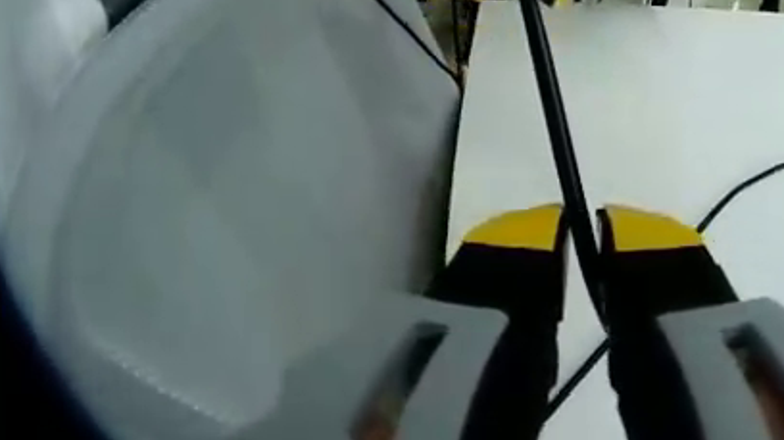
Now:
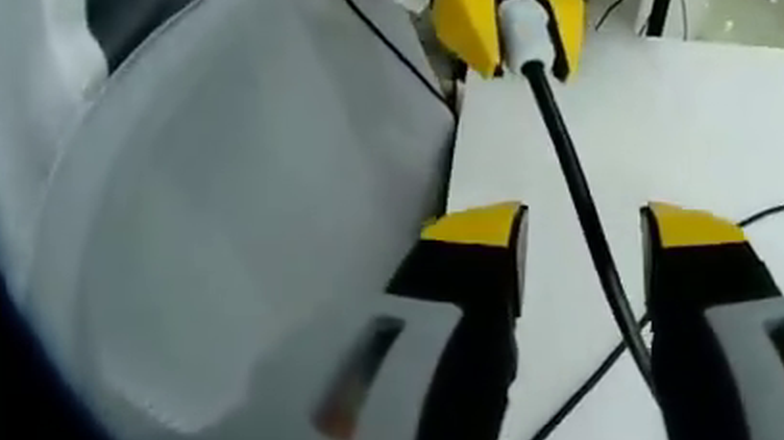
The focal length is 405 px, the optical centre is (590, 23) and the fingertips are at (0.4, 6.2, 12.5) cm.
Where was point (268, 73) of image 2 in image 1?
[267, 37]
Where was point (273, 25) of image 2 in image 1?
out of view
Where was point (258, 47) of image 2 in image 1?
[258, 11]
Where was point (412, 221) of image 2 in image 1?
[417, 199]
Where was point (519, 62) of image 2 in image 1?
out of view
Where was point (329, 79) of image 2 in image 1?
[331, 46]
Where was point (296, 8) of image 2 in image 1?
out of view
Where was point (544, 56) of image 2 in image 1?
out of view
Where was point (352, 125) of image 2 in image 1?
[354, 95]
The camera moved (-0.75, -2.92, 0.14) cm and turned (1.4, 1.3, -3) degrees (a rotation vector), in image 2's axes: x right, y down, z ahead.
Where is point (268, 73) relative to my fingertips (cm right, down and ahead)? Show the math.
Match in image 1: (267, 37)
Lens distortion: too large to triangulate
Estimated depth ≈ 19.0 cm
Right of the camera ≈ -20.0 cm
Down from the camera ≈ 3.1 cm
From the fingertips = (right, down, depth) - fingertips = (-20.0, 3.1, 19.0) - (0.4, 6.2, 12.5) = (-20.4, -3.1, 6.5) cm
Between the fingers? no
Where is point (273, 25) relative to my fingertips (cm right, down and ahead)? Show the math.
Match in image 1: out of view, so can't triangulate
Estimated depth ≈ 20.3 cm
Right of the camera ≈ -20.5 cm
Down from the camera ≈ 0.2 cm
From the fingertips = (right, down, depth) - fingertips = (-20.5, 0.2, 20.3) - (0.4, 6.2, 12.5) = (-20.9, -6.0, 7.8) cm
Between the fingers? no
